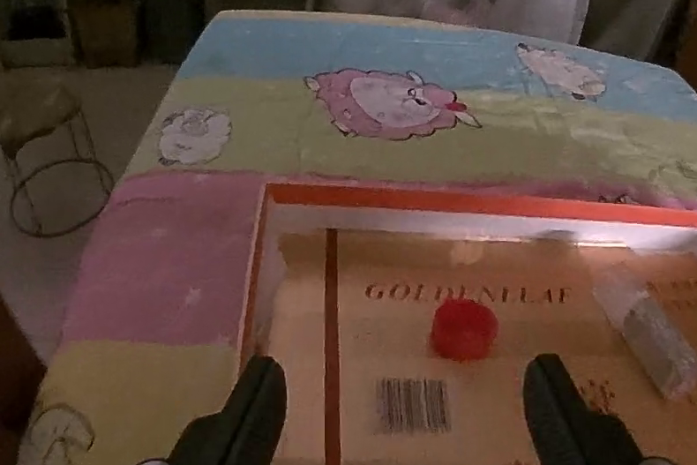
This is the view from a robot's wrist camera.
How far away does the red disc-shaped lid sit from the point where this was shot?
24.7 cm
What's the minimum gripper opening that fits around the red disc-shaped lid?
3.0 cm
